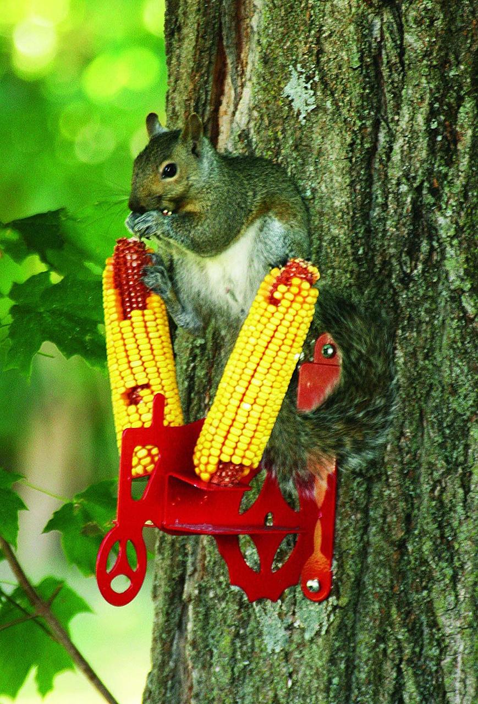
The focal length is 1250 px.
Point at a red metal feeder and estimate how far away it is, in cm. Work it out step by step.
Pixel: (223, 504)
Endpoints: (103, 540), (335, 477)
Span in pixels = √((335 − 103)² + (540 − 477)²) = 240 px
Actual span ≈ 16.8 cm
Depth = focal length × actual span ÷ span in pixels = 1250 × 16.8 ÷ 240 = 87.5 cm
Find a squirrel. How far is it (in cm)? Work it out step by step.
Pixel: (229, 270)
Endpoints: (148, 115), (370, 459)
Span in pixels = √((370 − 148)² + (459 − 115)²) = 409 px
Actual span ≈ 30.9 cm
Depth = focal length × actual span ÷ span in pixels = 1250 × 30.9 ÷ 409 = 94.4 cm
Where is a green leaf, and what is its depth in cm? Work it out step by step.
Pixel: (55, 319)
Endpoints: (9, 329), (102, 311)
Span in pixels = √((102 − 9)² + (329 − 311)²) = 95 px
Actual span ≈ 7.5 cm
Depth = focal length × actual span ÷ span in pixels = 1250 × 7.5 ÷ 95 = 98.7 cm
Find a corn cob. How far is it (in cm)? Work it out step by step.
Pixel: (136, 347)
Endpoints: (124, 238), (151, 470)
Span in pixels = √((151 − 124)² + (470 − 238)²) = 234 px
Actual span ≈ 16.8 cm
Depth = focal length × actual span ÷ span in pixels = 1250 × 16.8 ÷ 234 = 89.7 cm
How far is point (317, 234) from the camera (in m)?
0.957
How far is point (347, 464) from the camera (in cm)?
93.5
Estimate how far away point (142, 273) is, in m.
0.921
